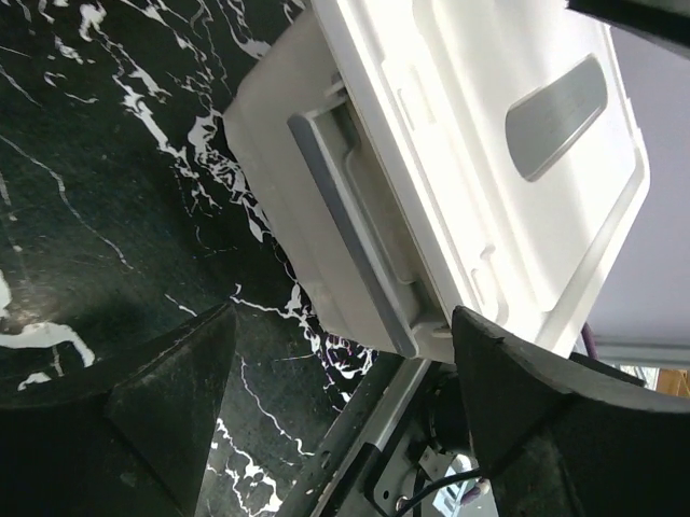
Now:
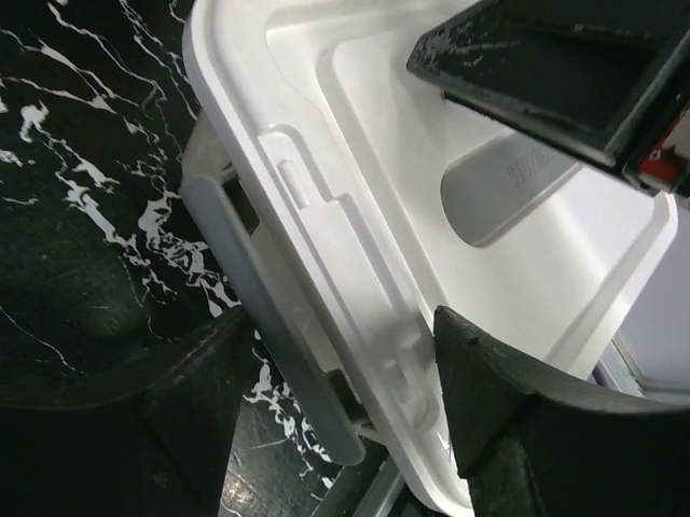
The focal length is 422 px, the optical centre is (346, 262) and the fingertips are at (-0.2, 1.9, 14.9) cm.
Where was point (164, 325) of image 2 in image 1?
[211, 237]
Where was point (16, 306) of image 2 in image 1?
[80, 201]
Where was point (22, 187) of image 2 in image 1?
[82, 85]
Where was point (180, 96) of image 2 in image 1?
[225, 19]
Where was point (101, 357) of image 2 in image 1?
[156, 259]
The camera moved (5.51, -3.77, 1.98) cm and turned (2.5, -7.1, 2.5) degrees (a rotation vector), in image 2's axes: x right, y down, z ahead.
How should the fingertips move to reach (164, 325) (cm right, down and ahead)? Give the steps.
In image 1: (211, 237)
Lens distortion: small
Without the rotation = (211, 237) rotated by (-2.5, 7.1, -2.5) degrees = (266, 261)
Shift in x = 266 - 164 = 102 px
Pixels from centre = 266 - 346 = -80 px
Depth = (focal length × move right - pixels from centre × move ahead) / shift = (422 × 5.51 - (-80) × 1.98) / 102 = (2325.22 - (-158.4)) / 102 = 2483.62 / 102 = 24.3 cm
Right of the camera = (x - centre x) × depth / focal length = (164 - 346) × 24.3 / 422 = -10.5 cm
Down from the camera = (y - centre y) × depth / focal length = (325 - 262) × 24.3 / 422 = 3.6 cm
Offset = (right, down, depth) - fingertips = (-10.5, 3.6, 24.3) - (-0.2, 1.9, 14.9) = (-10.3, 1.7, 9.4) cm
Between the fingers? no
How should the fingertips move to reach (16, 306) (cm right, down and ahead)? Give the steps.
In image 1: (80, 201)
Lens distortion: small
Without the rotation = (80, 201) rotated by (-2.5, 7.1, -2.5) degrees = (147, 233)
Shift in x = 147 - 16 = 131 px
Pixels from centre = 147 - 346 = -199 px
Depth = (focal length × move right - pixels from centre × move ahead) / shift = (422 × 5.51 - (-199) × 1.98) / 131 = (2325.22 - (-394.02)) / 131 = 2719.24 / 131 = 20.8 cm
Right of the camera ≈ -16.5 cm
Down from the camera ≈ 2.2 cm
Offset = (right, down, depth) - fingertips = (-16.5, 2.2, 20.8) - (-0.2, 1.9, 14.9) = (-16.3, 0.3, 5.9) cm
Between the fingers? no
